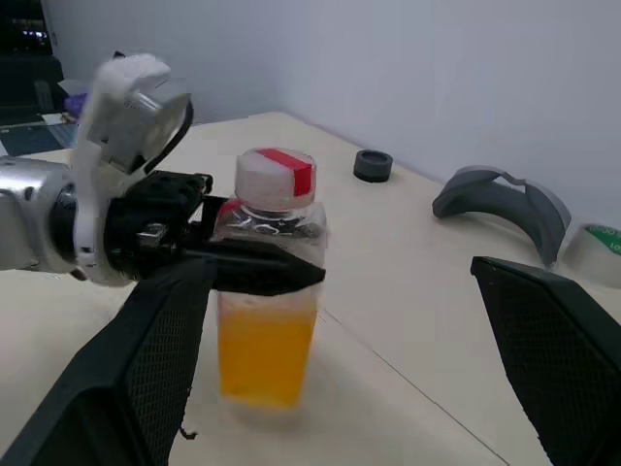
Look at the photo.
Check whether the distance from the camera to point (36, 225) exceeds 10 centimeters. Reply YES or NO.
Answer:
YES
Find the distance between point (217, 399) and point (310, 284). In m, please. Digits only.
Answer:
0.150
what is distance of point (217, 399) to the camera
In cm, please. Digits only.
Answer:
27.6
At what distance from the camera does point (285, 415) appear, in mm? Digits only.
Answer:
272
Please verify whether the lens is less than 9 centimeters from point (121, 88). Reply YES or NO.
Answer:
NO
